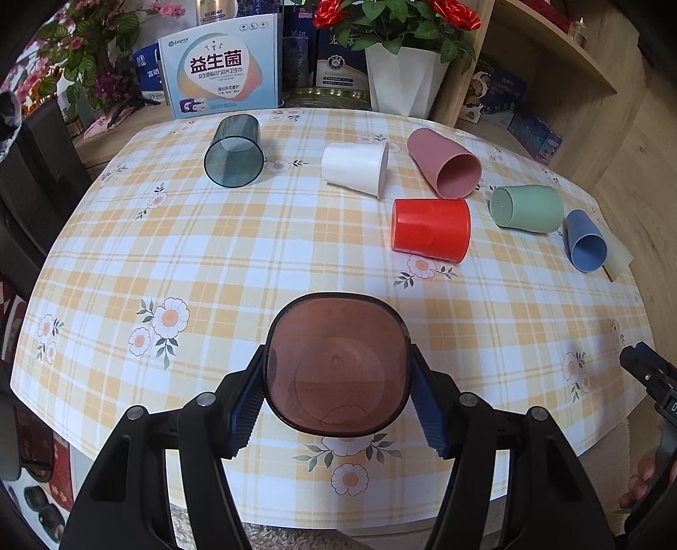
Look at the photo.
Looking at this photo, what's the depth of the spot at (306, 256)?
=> 23.5 cm
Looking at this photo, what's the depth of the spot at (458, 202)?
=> 20.8 cm
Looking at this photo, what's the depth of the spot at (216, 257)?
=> 22.6 cm
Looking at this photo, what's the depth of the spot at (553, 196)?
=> 24.9 cm
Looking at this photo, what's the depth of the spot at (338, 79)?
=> 54.6 cm
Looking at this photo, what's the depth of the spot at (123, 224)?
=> 23.9 cm
